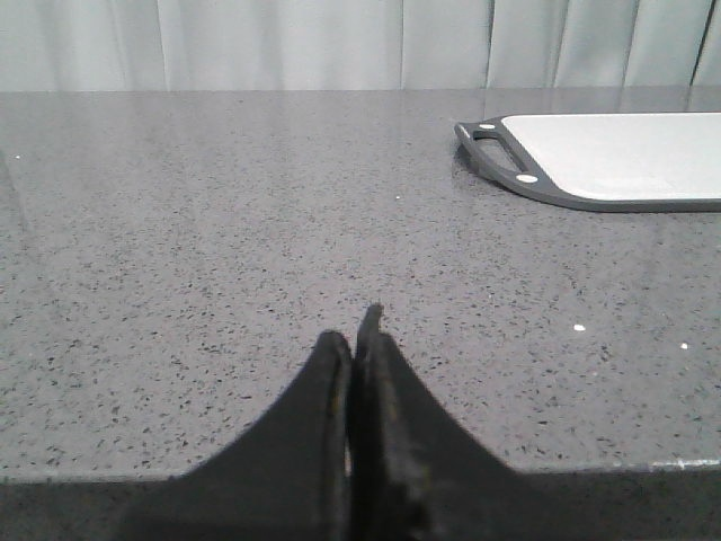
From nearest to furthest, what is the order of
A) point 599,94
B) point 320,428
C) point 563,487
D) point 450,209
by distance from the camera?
point 320,428, point 563,487, point 450,209, point 599,94

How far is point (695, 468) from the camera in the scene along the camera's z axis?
7.30 inches

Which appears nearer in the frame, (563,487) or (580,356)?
(563,487)

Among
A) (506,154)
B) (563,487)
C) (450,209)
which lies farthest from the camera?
(506,154)

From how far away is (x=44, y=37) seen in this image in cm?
70.5

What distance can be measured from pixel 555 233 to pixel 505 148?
17.2 cm

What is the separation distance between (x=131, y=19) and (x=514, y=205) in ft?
1.85

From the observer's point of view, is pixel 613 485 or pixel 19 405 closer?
pixel 613 485

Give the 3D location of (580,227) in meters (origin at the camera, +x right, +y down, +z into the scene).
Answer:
(0.139, -0.012, 0.351)

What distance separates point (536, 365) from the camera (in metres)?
0.23

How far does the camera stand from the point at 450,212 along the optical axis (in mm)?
373

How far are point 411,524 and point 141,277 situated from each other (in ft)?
0.87

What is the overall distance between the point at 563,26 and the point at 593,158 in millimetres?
341

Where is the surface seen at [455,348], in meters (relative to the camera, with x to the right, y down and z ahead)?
(0.041, 0.045, 0.241)

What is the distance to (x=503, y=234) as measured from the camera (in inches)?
13.47

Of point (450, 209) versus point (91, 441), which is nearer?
point (91, 441)

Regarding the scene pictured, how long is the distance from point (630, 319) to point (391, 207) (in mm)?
171

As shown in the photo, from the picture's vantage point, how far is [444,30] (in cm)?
70.9

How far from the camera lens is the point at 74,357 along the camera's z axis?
0.782 ft

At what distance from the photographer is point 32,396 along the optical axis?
0.22 meters

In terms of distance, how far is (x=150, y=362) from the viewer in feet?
0.77

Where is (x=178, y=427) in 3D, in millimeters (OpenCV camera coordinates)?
(-67, 66, 202)
